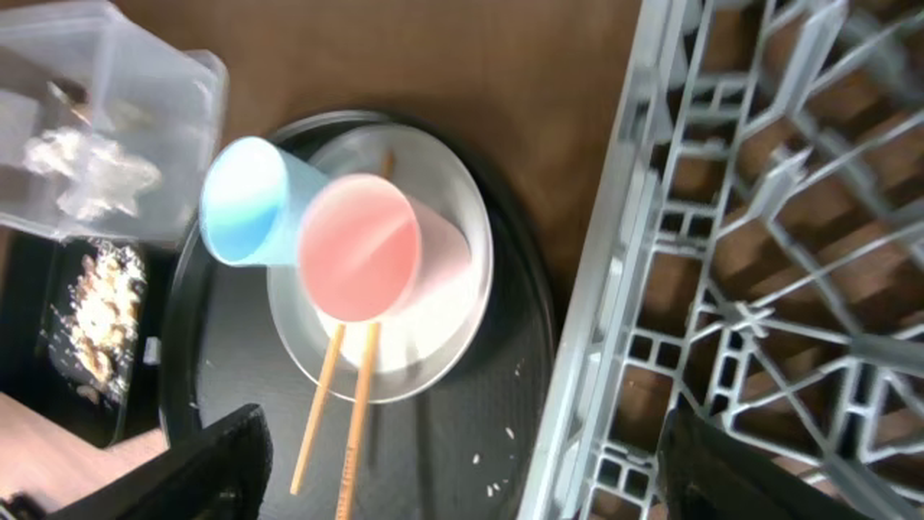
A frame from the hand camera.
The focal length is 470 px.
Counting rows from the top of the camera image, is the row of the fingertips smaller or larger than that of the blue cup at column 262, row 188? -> The row number is larger for the fingertips.
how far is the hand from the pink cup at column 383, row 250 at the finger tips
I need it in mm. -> Roughly 182 mm.
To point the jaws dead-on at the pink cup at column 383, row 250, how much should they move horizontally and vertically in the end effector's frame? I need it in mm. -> In the end effector's frame, pointing the fingers straight at the pink cup at column 383, row 250 calls for a shift of 44 mm left and 35 mm down.
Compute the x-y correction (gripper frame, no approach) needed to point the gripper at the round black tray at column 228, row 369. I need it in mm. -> The sideways and vertical offset from the gripper's axis to the round black tray at column 228, row 369 is 198 mm left and 181 mm down.
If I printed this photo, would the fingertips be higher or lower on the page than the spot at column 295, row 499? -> The fingertips are higher in the photo.
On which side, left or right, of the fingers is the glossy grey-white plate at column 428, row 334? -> The answer is left.
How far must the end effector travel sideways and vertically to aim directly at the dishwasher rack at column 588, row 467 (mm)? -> 62 mm right and 114 mm down, then it's aligned.
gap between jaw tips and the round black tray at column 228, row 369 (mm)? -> Around 368 mm, I'd say.
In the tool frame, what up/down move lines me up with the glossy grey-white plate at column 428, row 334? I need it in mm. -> For the arm to point straight at the glossy grey-white plate at column 428, row 334, its up/down shift in the gripper's own frame is 104 mm down.
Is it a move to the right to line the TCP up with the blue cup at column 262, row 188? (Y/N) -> N
